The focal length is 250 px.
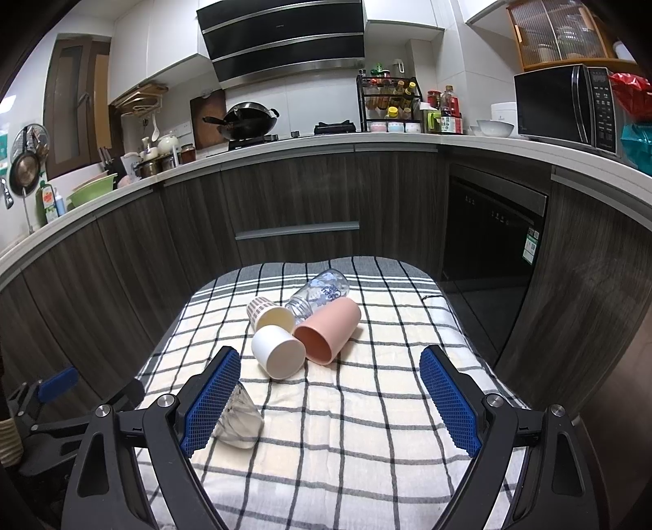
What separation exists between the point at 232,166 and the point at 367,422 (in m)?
1.07

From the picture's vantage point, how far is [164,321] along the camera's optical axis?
1.05 m

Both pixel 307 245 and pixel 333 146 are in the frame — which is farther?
pixel 307 245

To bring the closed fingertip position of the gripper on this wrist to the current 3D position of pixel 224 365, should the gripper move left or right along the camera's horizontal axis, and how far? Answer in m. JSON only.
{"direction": "left", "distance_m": 0.045}

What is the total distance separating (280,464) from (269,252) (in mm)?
1026

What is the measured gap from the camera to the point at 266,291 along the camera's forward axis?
0.57 metres

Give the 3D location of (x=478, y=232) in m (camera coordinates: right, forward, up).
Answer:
(0.500, 0.734, 0.162)

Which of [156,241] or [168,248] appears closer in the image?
[156,241]

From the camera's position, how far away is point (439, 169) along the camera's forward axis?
0.92 meters

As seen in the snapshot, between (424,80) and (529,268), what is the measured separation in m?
1.23

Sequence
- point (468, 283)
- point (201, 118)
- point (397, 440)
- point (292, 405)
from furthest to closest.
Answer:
point (201, 118) > point (468, 283) > point (292, 405) > point (397, 440)

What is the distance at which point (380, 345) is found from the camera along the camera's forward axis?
1.298ft

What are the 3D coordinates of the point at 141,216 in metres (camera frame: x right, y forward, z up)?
(-0.869, 0.883, 0.292)

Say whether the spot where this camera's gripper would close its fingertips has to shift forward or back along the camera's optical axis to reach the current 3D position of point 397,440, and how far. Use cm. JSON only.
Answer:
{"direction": "forward", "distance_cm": 12.2}

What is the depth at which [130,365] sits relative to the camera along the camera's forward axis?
0.76m

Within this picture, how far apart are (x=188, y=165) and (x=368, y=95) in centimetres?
96.6

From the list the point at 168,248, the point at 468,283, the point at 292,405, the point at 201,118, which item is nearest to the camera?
the point at 292,405

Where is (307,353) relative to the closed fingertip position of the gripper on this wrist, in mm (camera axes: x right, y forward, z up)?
(-38, 255, -78)

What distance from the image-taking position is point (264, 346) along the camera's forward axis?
336 millimetres

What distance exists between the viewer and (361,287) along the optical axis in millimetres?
549

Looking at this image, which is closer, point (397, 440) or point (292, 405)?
point (397, 440)

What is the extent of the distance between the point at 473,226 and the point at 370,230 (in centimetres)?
46.0

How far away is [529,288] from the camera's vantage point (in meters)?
0.47

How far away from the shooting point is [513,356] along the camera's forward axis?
539 millimetres

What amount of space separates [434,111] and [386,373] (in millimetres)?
1164

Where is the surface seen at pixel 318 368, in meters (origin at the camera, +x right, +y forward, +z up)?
(-0.020, 0.368, -0.134)

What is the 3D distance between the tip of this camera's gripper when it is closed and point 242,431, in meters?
0.21
